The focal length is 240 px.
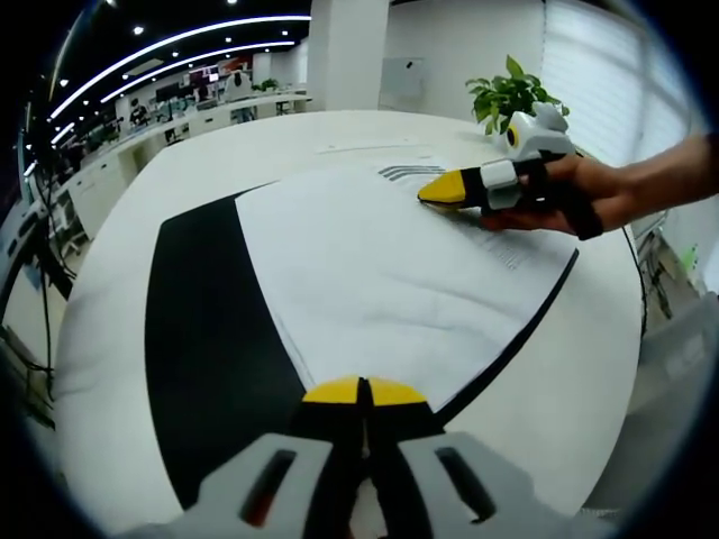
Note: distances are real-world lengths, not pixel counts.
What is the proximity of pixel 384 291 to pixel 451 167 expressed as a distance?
31.2 cm

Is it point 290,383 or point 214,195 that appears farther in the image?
point 214,195

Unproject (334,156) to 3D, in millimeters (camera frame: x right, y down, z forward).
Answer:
(-49, -197, 378)

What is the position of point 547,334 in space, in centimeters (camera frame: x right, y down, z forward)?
(15.5, 5.4, 14.8)

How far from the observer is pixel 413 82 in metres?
2.327

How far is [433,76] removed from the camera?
2089 millimetres

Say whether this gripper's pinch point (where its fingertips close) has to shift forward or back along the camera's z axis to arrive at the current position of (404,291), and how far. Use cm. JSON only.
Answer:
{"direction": "forward", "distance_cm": 5.1}

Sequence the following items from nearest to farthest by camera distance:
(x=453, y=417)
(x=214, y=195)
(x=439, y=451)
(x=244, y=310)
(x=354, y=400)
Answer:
(x=439, y=451) → (x=354, y=400) → (x=453, y=417) → (x=244, y=310) → (x=214, y=195)

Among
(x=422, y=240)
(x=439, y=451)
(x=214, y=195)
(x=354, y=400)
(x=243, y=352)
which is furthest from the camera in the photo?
(x=214, y=195)

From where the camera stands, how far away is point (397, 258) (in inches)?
7.49

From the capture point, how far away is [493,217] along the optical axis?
0.211 meters

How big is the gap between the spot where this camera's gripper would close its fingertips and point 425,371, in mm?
34

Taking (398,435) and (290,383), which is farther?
(290,383)

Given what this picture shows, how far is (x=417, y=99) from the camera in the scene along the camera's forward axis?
246.0 centimetres

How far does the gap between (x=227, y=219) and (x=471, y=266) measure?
251mm

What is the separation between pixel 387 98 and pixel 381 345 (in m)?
3.773

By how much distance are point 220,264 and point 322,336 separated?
0.379ft

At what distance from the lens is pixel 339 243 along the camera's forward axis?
0.663ft

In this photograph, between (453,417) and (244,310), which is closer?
(453,417)

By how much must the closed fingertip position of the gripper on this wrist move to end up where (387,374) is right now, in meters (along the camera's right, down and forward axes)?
(0.010, 0.001, 0.008)

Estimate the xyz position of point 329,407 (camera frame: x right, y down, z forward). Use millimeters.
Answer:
(-12, 53, 79)

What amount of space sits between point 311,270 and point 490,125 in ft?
3.285

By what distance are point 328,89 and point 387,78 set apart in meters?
1.229

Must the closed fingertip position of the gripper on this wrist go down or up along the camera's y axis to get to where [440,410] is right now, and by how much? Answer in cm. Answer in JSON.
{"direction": "down", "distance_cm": 2.2}

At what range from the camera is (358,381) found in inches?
3.96

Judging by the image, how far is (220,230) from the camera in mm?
213

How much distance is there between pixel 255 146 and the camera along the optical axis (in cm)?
43.6
